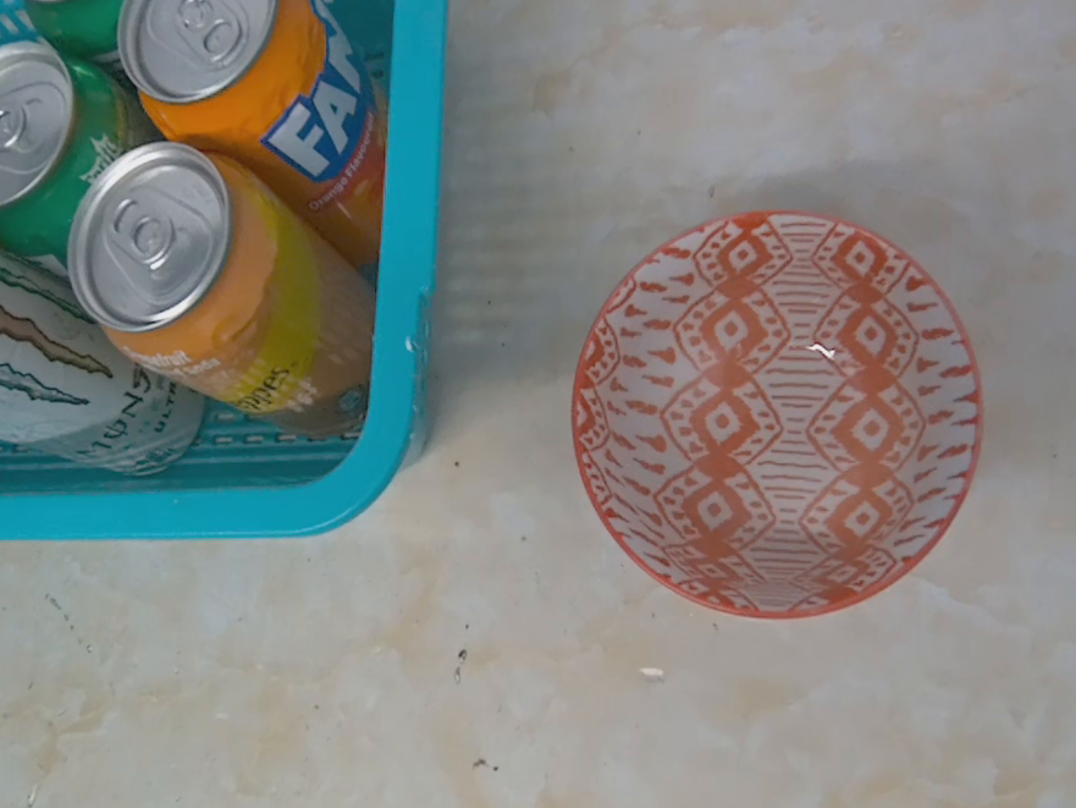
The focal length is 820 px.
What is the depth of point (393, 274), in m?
0.22
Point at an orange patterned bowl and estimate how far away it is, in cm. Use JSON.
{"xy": [773, 378], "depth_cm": 28.2}
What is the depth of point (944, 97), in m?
0.30
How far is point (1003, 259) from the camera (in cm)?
28.2
